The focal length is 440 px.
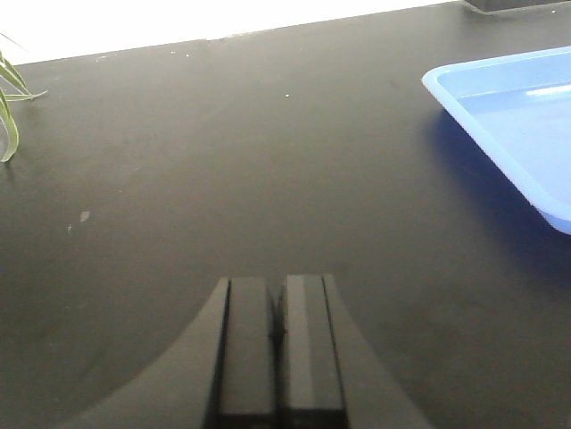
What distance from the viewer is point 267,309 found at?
9.6 cm

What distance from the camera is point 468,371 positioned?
8.89 inches

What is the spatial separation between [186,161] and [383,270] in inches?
9.23

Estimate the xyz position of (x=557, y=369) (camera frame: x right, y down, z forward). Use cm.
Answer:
(14.0, 8.7, 22.0)

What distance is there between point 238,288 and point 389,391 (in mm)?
43

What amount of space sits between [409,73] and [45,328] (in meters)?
0.461

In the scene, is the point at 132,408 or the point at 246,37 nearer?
the point at 132,408

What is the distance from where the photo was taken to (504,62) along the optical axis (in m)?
0.452

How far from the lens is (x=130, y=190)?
1.335 ft

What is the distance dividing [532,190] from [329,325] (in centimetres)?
25.1

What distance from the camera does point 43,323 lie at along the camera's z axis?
29.0 cm

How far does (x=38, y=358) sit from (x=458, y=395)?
0.238m

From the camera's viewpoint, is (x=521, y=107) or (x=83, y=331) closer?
(x=83, y=331)

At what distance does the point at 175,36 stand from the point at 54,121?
30.1 centimetres

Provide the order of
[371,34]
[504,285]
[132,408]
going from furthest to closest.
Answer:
[371,34]
[504,285]
[132,408]

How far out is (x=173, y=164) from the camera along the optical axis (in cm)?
43.7

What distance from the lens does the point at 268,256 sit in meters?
0.314

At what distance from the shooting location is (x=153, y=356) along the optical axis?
254 mm

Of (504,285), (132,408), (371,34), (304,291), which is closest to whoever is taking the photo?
(132,408)

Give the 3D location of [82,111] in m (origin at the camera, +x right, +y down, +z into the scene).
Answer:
(-0.253, -0.109, 0.579)

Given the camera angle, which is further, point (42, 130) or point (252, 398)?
point (42, 130)

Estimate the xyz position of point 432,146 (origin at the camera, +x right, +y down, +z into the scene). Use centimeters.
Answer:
(14.1, -4.4, 39.7)

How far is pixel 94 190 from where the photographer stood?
41.5cm
